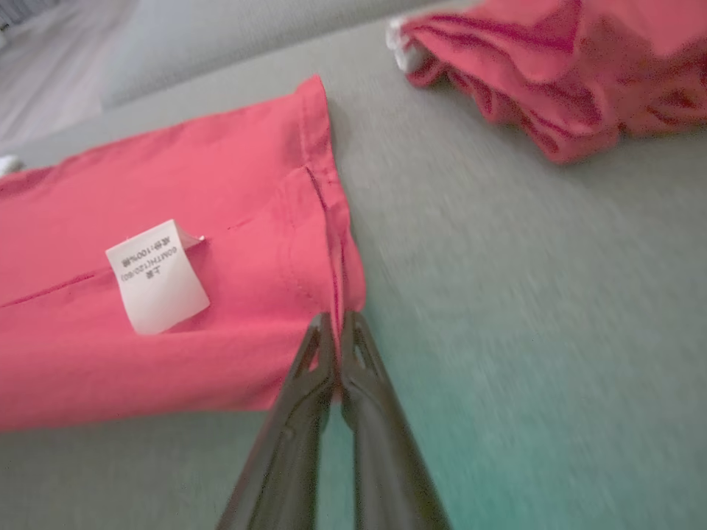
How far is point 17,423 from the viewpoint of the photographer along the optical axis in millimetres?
136

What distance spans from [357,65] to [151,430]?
0.27 m

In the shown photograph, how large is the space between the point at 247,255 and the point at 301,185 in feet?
0.16

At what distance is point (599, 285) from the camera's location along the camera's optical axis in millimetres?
146

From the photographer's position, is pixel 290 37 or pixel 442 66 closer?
pixel 442 66

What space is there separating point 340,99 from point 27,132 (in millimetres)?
1784

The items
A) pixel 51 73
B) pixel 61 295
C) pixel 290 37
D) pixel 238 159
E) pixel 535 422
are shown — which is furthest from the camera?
pixel 51 73

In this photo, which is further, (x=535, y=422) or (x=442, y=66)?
(x=442, y=66)

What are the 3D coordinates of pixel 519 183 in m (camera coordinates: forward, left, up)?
(0.180, -0.079, 0.039)

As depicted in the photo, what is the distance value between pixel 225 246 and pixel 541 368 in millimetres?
146

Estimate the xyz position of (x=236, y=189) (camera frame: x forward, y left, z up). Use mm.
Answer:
(203, 66, 42)

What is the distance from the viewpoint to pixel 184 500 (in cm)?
12.5

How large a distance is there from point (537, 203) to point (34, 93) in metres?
2.31

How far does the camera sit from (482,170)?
0.619 ft

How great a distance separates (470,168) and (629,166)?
0.234ft

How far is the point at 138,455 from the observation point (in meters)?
0.14

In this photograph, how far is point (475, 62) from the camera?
181mm

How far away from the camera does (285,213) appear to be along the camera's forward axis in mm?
183

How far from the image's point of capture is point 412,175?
0.635 ft

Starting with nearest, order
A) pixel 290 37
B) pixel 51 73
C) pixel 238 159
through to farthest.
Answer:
pixel 238 159 < pixel 290 37 < pixel 51 73

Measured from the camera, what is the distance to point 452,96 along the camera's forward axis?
9.02 inches

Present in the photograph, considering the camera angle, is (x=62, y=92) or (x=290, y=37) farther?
(x=62, y=92)

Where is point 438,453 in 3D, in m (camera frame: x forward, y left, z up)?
(0.122, -0.029, -0.065)
